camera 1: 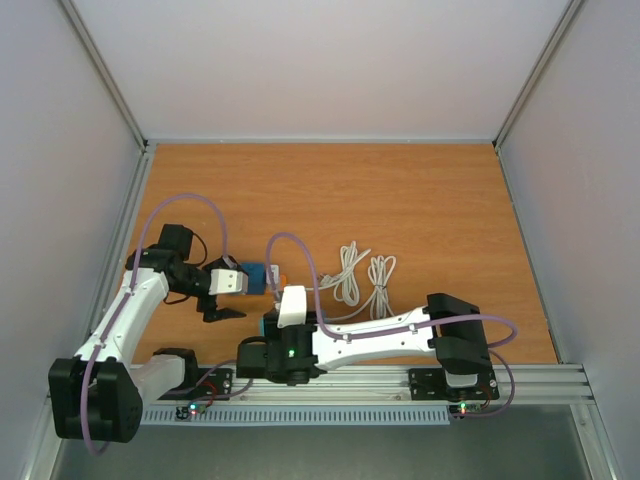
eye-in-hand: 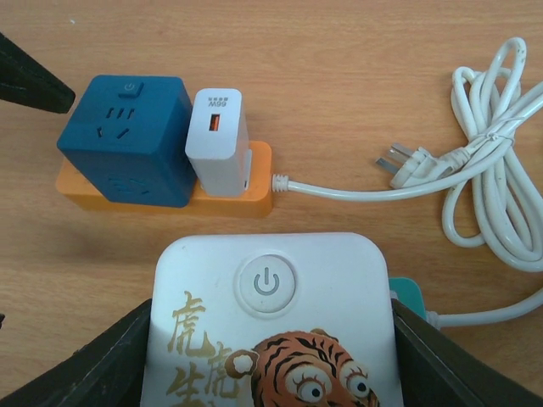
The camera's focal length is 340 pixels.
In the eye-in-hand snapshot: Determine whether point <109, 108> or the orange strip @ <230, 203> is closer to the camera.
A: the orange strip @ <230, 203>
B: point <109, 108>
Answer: B
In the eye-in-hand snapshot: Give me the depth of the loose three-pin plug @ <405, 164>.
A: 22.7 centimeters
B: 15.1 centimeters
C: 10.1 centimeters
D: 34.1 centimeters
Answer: A
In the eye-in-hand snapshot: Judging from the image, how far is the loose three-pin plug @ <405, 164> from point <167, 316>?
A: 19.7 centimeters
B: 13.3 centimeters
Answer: A
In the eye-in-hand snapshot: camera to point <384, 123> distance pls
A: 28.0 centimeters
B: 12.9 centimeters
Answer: A
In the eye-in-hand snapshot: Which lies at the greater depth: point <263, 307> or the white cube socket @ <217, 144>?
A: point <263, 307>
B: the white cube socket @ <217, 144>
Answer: B
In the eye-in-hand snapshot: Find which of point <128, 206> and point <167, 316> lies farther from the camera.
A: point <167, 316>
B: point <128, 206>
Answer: B
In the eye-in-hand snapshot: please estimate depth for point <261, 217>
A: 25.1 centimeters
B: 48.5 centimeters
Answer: A
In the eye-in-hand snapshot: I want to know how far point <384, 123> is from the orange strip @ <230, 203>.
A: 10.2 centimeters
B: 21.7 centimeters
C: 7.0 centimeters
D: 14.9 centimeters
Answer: D
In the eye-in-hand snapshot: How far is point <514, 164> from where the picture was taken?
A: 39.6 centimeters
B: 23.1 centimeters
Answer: B
